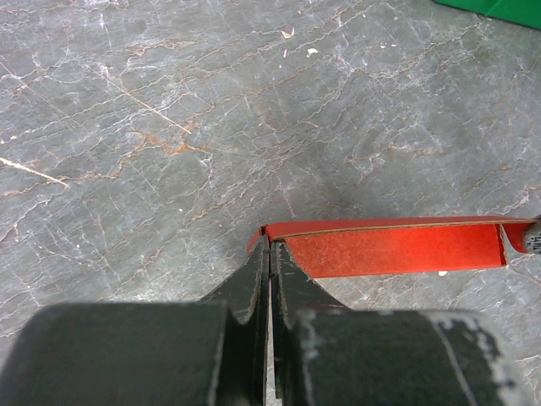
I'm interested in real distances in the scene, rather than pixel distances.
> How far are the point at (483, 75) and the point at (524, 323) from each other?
0.212 m
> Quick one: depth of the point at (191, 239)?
0.226 m
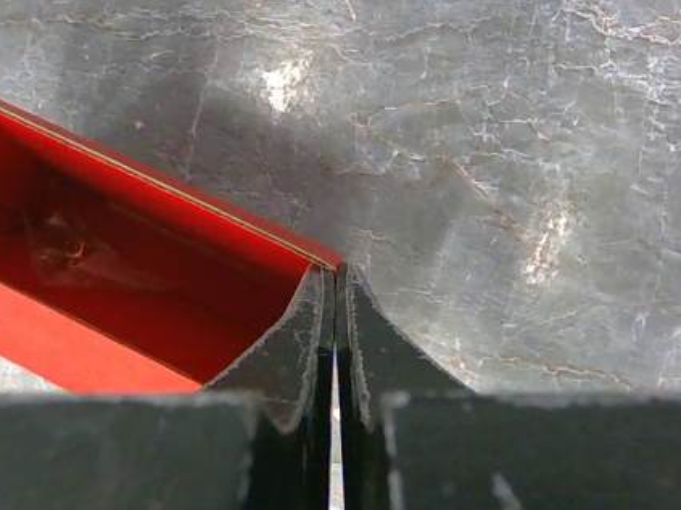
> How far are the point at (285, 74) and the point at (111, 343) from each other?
0.112 m
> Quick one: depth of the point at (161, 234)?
0.231 m
